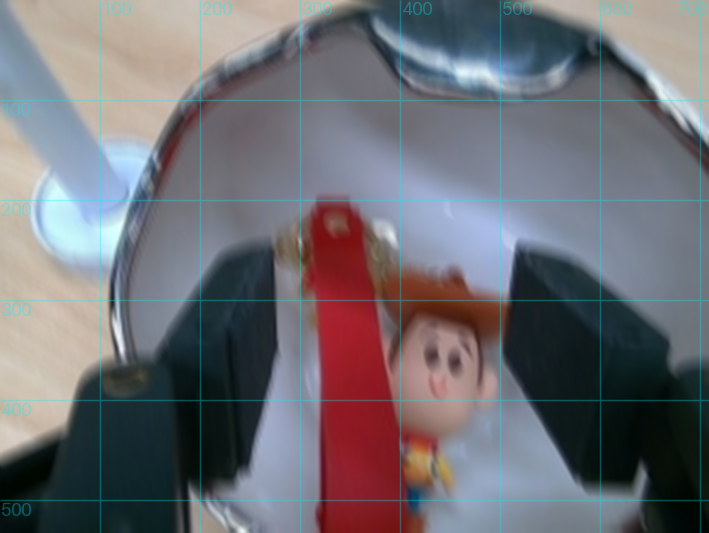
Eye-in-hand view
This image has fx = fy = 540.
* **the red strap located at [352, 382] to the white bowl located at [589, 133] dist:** 84 millimetres.
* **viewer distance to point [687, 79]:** 251 millimetres.
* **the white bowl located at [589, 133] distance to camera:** 131 millimetres.
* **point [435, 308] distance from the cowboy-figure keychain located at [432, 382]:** 20 millimetres.
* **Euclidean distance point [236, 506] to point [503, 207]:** 116 millimetres.
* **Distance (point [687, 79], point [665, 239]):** 173 millimetres.
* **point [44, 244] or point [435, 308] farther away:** Point [44, 244].
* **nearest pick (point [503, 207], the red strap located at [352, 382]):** The red strap located at [352, 382].
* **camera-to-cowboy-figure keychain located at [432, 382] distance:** 138 millimetres.
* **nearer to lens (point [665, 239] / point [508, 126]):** Point [665, 239].
